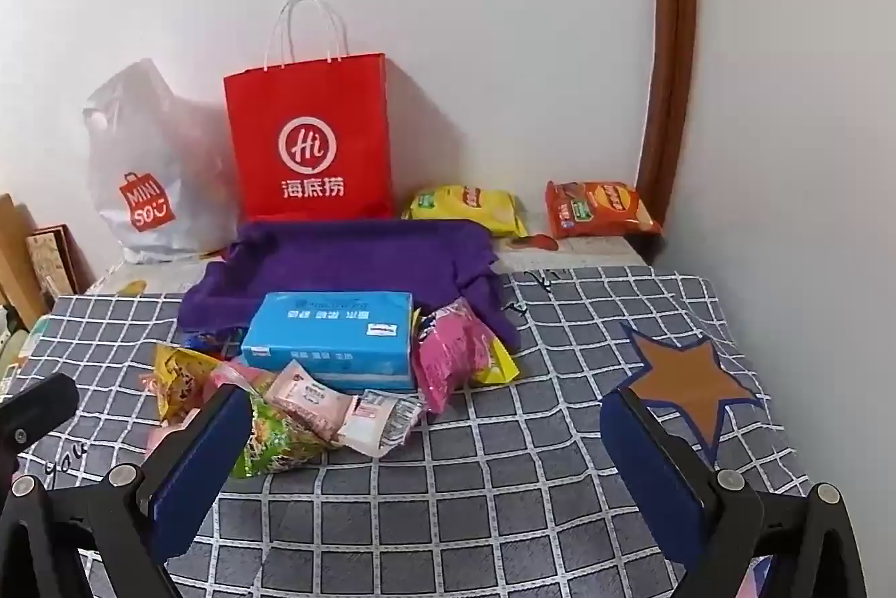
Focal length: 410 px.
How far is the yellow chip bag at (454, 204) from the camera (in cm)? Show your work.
Physical span ≈ 16.4 cm
Endpoints: (416, 197), (520, 217)
Span in pixels = √((520 - 416)² + (217 - 197)²) = 106 px
Distance = focal length × physical span / span in pixels = 410 × 16.4 / 106 = 63.4 cm
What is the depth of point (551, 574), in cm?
21.6
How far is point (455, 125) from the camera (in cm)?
63.7
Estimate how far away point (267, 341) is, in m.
0.349
